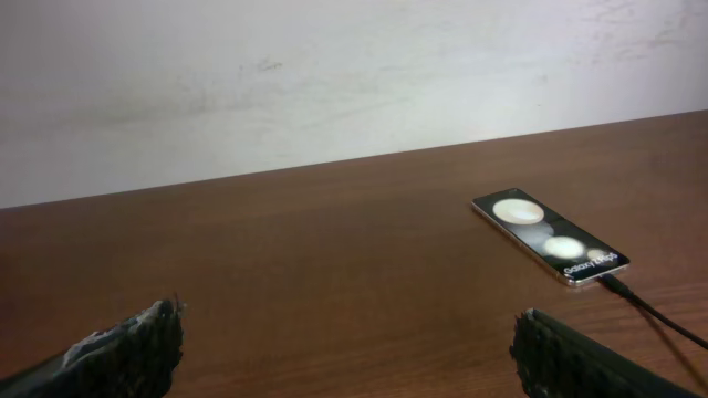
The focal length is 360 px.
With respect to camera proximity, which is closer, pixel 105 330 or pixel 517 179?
pixel 105 330

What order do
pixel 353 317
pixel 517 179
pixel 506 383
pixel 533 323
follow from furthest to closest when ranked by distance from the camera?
1. pixel 517 179
2. pixel 353 317
3. pixel 506 383
4. pixel 533 323

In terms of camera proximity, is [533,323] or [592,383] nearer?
[592,383]

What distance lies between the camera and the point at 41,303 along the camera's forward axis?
38.1 cm

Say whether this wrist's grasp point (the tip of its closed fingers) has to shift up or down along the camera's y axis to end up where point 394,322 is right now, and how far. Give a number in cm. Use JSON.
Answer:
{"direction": "down", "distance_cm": 7.4}

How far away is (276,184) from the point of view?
578mm

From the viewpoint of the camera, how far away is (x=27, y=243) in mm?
492

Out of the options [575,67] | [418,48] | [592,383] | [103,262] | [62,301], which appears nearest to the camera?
[592,383]

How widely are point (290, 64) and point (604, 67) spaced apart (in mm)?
529

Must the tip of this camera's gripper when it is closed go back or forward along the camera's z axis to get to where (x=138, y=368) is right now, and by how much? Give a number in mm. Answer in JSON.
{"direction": "back", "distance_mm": 18}

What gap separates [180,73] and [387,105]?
1.055 ft

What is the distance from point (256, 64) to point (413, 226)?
1.110 ft

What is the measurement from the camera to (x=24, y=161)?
22.23 inches

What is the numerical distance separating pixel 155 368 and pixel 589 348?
96 millimetres

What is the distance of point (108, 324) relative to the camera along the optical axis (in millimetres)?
344

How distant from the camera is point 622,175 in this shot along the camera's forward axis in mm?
492

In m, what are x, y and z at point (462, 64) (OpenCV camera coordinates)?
(0.175, -0.218, 0.577)

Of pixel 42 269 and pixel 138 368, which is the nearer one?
pixel 138 368

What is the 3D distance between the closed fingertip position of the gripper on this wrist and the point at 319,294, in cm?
26.5

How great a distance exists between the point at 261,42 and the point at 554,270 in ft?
1.58

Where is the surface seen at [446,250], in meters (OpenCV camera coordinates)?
(0.100, 0.055, 0.391)

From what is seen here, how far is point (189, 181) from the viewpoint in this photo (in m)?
0.62

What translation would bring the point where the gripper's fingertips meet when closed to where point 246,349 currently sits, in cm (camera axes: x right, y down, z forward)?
(-9.1, 9.4, 20.9)

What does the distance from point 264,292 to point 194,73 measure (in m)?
0.36

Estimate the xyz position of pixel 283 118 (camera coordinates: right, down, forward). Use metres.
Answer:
(-0.115, -0.131, 0.584)

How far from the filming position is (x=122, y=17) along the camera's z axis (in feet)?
1.60

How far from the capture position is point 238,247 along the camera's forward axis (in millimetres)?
434
